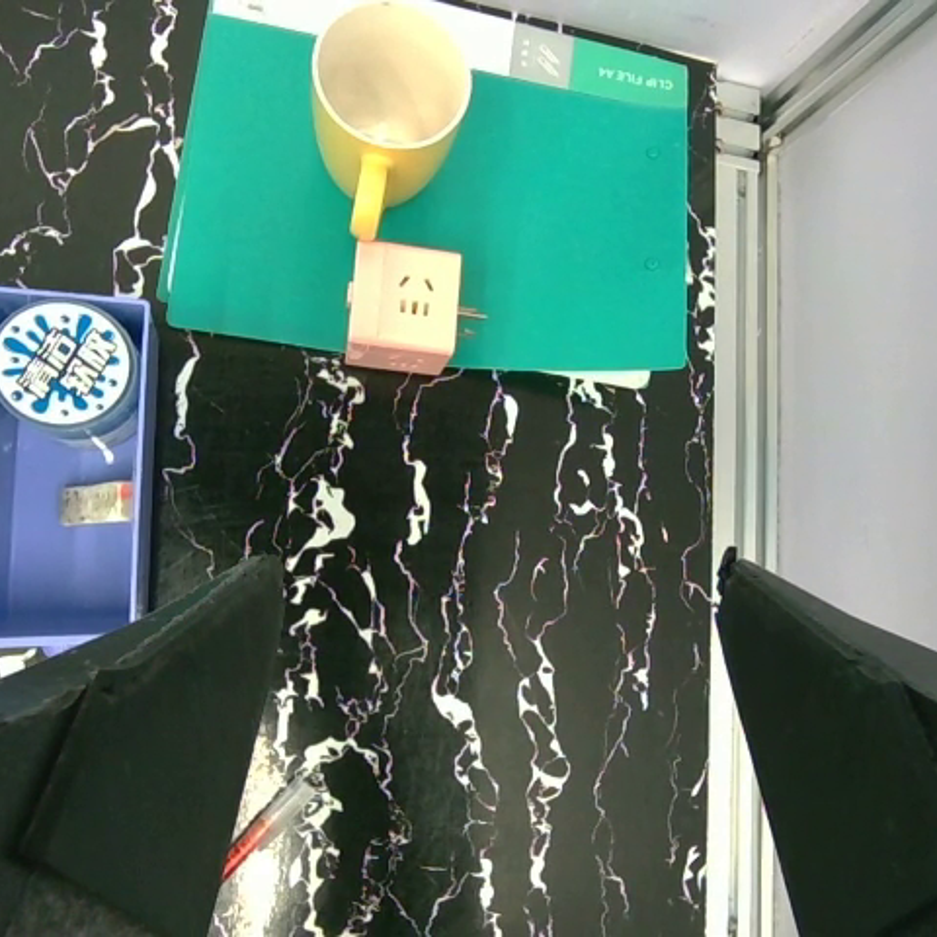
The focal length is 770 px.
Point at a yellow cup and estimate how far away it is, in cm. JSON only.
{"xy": [393, 82], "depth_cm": 44.3}
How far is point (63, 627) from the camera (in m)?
0.376
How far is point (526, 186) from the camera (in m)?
0.498
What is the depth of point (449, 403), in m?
0.488
